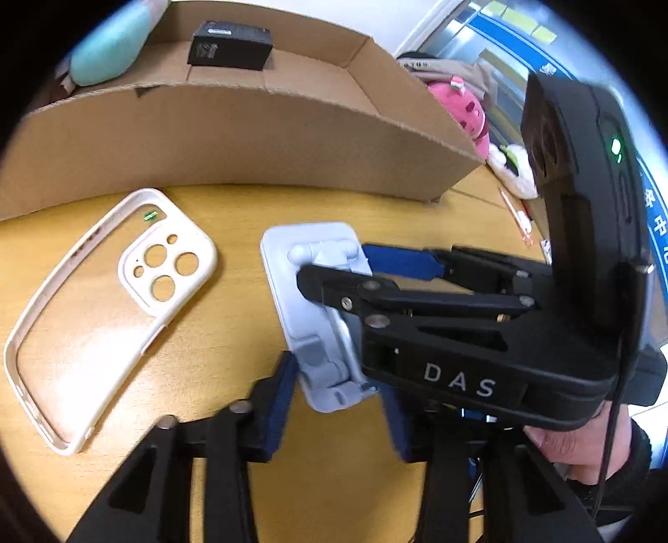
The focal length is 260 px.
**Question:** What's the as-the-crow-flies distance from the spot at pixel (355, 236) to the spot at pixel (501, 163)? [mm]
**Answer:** approx 530 mm

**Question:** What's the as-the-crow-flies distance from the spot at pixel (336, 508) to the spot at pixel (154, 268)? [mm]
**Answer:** approx 164 mm

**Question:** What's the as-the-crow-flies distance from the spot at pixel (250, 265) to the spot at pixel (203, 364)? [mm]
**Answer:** approx 60 mm

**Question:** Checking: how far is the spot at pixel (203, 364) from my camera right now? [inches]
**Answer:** 4.3 in or so.

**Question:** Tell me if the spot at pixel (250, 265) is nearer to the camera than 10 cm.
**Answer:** no

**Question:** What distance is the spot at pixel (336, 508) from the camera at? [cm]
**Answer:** It's roughly 10.5 cm from the lens.

